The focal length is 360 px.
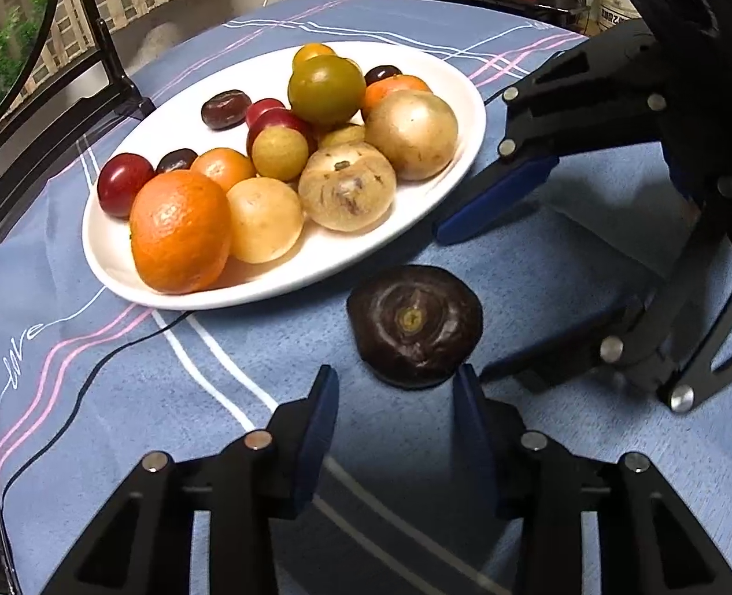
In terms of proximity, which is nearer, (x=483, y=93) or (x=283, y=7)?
(x=483, y=93)

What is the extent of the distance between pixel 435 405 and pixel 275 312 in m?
0.07

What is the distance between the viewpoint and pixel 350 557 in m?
0.10

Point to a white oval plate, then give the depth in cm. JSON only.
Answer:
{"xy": [180, 124], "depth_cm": 23.2}

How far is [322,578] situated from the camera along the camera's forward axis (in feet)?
0.30

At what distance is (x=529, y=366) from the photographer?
0.11 metres

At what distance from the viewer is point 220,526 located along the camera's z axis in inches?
2.13

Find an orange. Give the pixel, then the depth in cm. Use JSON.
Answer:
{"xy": [180, 231], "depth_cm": 10.5}

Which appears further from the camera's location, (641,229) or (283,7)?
(283,7)

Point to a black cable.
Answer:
(81, 391)

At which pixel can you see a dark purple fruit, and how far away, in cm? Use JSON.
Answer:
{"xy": [414, 323], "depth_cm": 11.8}

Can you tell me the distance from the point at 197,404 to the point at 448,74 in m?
0.23

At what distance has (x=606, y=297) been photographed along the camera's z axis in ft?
0.43

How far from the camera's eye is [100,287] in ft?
0.58

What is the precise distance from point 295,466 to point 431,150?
13.7 cm

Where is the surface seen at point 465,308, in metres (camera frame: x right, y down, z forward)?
(0.034, 0.004, 0.119)

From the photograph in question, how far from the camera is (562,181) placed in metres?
0.17

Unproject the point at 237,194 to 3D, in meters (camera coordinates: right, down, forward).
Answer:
(-0.053, -0.041, 0.134)

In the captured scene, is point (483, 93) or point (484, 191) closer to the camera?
point (484, 191)

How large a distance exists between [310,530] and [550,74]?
193 millimetres

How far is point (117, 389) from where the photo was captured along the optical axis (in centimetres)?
13.1
